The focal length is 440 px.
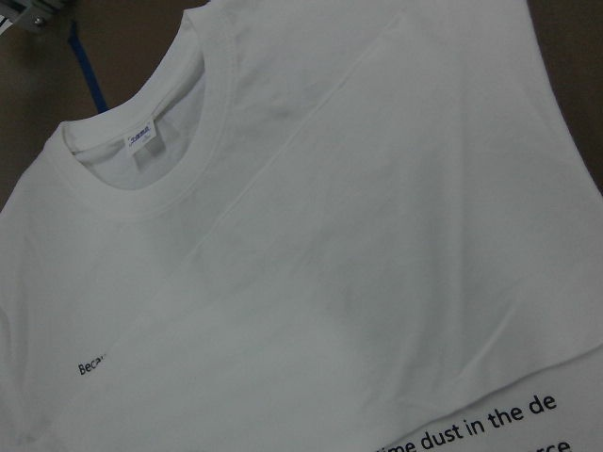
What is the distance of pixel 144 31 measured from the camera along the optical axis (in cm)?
35.3

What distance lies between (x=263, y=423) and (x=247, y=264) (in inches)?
4.27

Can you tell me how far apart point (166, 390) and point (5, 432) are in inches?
7.51

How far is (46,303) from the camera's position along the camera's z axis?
1.248 feet

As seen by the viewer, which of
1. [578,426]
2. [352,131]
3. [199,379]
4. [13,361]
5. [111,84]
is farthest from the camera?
[13,361]

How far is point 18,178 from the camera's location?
0.404m

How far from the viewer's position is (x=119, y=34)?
363 mm

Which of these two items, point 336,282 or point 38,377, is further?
point 38,377

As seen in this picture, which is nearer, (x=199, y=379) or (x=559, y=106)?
(x=559, y=106)

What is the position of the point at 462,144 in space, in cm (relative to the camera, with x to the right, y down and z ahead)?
(9.3, -4.7, 25.5)

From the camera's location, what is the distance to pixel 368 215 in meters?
0.275

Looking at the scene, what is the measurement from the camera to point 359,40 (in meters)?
0.285

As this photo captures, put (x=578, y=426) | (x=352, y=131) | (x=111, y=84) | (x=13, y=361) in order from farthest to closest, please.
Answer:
(x=13, y=361)
(x=111, y=84)
(x=352, y=131)
(x=578, y=426)

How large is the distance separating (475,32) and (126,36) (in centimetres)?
27.1

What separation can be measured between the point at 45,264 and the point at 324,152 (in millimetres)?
272

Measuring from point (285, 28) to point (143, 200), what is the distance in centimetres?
16.9

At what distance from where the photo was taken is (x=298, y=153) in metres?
0.297

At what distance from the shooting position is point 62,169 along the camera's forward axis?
0.377 m

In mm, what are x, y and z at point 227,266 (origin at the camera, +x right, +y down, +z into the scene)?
(-54, 30, 313)

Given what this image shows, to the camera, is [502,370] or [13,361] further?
[13,361]

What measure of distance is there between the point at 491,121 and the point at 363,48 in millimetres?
95

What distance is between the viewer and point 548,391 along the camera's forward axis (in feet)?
0.764

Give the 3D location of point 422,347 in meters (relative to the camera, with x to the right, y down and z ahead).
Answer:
(0.071, 0.073, 0.258)
